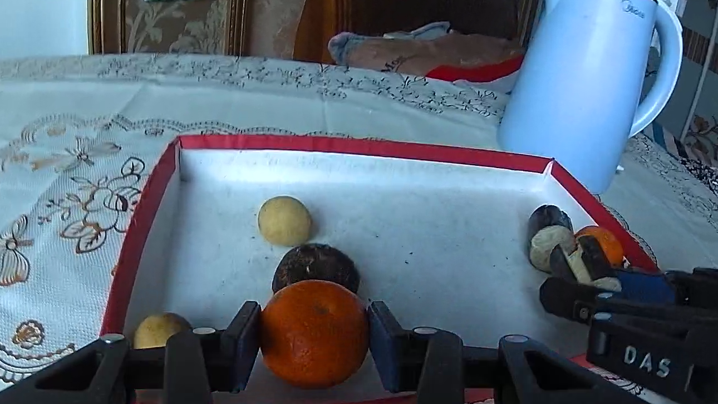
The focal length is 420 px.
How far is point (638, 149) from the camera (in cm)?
55.2
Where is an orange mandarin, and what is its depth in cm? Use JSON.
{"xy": [313, 334], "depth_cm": 13.2}
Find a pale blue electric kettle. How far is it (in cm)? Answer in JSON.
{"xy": [591, 75], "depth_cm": 32.6}
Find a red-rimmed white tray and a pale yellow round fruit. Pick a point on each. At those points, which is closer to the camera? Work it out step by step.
Red-rimmed white tray: at (141, 208), depth: about 20.2 cm
Pale yellow round fruit: at (284, 221), depth: about 22.6 cm
Depths: 20.2 < 22.6
Closer to the camera: red-rimmed white tray
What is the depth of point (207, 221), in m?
0.25
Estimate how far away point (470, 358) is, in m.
0.10
